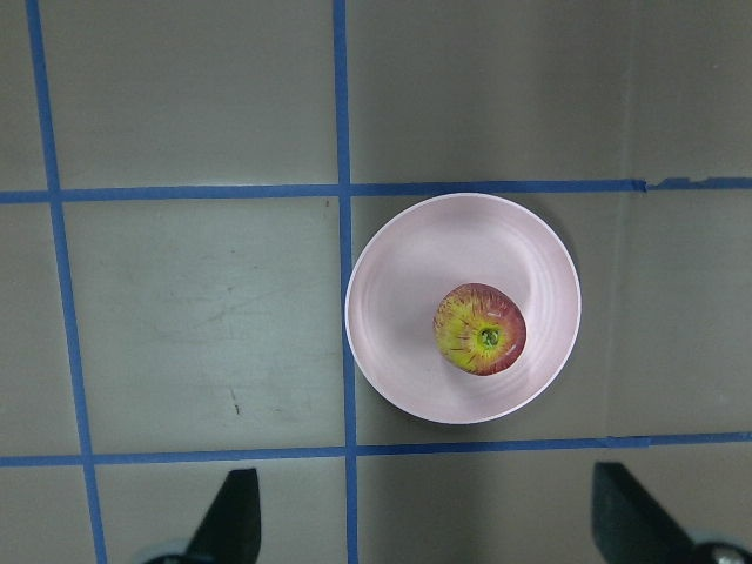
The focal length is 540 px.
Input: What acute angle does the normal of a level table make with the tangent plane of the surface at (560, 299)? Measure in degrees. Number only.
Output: 59
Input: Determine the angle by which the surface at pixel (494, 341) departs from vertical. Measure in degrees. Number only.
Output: 83
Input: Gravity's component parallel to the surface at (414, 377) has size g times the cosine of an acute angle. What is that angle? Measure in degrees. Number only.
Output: 73
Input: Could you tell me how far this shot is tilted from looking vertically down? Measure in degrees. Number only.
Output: 11
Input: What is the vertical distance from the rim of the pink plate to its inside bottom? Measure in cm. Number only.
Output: 1.8
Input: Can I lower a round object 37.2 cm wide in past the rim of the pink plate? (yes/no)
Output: No
